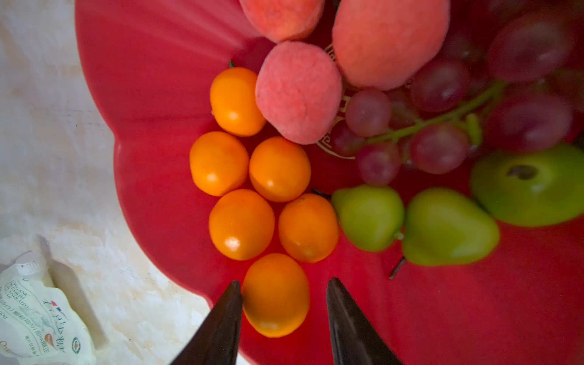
the white pouch located at (43,331) side-to-side offset from the fingertips: 31.6cm left
lateral move to align with the orange located at (274,288): 0.3cm left
the white pouch located at (43,331) approach depth from the fingertips: 9.5cm
Image-frame vertical shift to point the jaws at the white pouch located at (43,331): down
